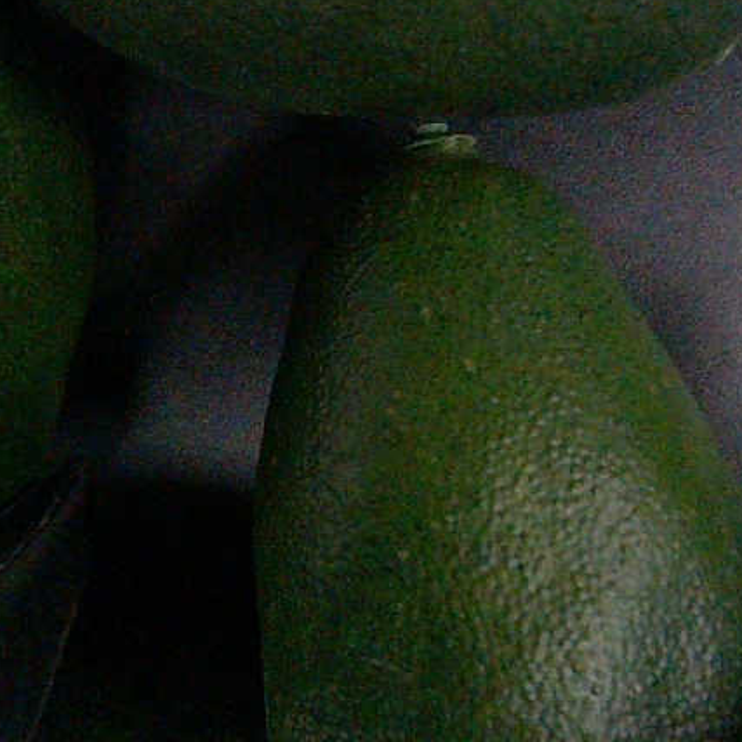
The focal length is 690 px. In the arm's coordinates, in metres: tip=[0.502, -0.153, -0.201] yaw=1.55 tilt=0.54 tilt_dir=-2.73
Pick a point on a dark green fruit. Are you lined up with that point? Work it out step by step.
Dark green fruit: pixel (506, 543)
Going straight down, the gripper lands at: (374, 488)
Offset right in the picture ≈ 0.017 m
Offset up in the picture ≈ 0.005 m (measured in the arm's xy plane; from this camera angle, the point appears below the landing spot)
Picture right, in the arm's axes = (cos(yaw), sin(yaw)) = (cos(1.55), sin(1.55)) = (0.021, 1.000)
Picture up, in the arm's axes = (-sin(yaw), cos(yaw)) = (-1.000, 0.021)
Move = offset right * picture right + offset up * picture up = 0.017 * (0.021, 1.000) + 0.005 * (-1.000, 0.021) = (-0.005, 0.017) m
Target = tip + move = (0.502, -0.153) + (-0.005, 0.017) = (0.497, -0.136) m
Length of the move = sqrt((-0.005)^2 + 0.017^2) = 0.018 m
Lined up (within 0.02 m)? 0.018 < 0.02, so yes
